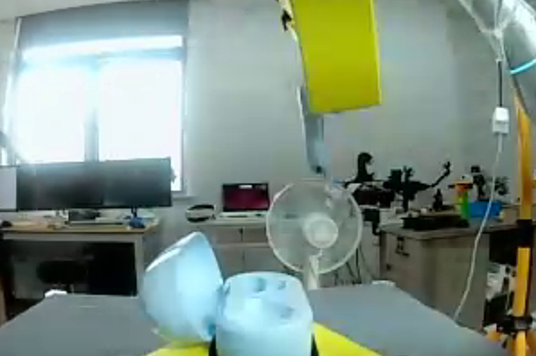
- Do you know how wide the white fan at pixel 313,225 is?
(1) 0.320 m
(2) 0.151 m
- (1) 0.320 m
